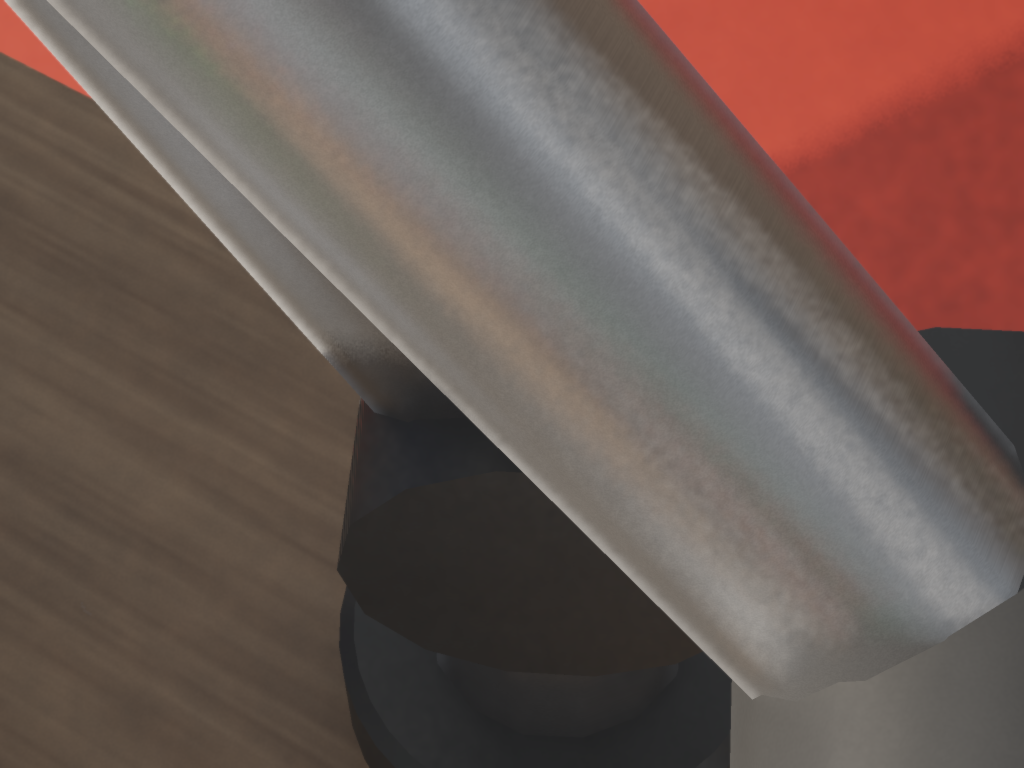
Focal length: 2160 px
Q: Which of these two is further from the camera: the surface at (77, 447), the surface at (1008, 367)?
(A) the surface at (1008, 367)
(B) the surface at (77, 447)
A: (B)
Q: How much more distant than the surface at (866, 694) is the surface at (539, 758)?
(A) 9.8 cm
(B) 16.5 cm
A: (B)
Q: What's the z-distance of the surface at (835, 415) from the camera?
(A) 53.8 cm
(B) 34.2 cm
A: (B)
